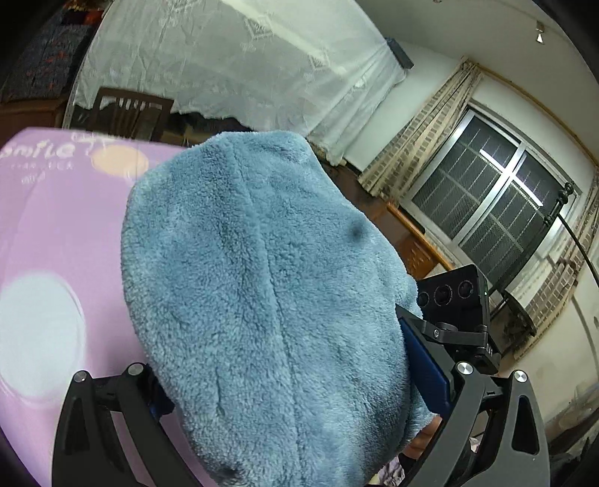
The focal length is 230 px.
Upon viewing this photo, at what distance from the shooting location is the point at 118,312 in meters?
0.202

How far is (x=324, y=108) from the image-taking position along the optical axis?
1.290 m

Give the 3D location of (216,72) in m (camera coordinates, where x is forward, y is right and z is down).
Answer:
(0.808, -0.411, -0.889)

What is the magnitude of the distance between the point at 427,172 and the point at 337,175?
0.733m

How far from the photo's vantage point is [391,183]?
147.9cm

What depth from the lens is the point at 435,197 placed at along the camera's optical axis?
4.984 ft

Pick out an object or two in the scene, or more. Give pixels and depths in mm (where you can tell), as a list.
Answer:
- wooden chair (127, 109): 610 mm
- purple-covered desk (56, 232)
- folded blue fleece garment (262, 285): 82 mm

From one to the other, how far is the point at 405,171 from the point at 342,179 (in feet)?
1.797

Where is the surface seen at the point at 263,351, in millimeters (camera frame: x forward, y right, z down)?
(74, -13, 33)

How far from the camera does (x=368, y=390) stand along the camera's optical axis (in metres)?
0.081

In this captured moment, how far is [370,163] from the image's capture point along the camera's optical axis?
1624 millimetres

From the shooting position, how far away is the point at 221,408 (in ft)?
0.201

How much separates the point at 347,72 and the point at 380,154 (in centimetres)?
66.3

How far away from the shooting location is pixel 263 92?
103.4cm

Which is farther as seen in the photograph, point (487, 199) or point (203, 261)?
point (487, 199)

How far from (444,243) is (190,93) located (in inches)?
72.11

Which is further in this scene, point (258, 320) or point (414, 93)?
point (414, 93)

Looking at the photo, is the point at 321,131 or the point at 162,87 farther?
the point at 321,131
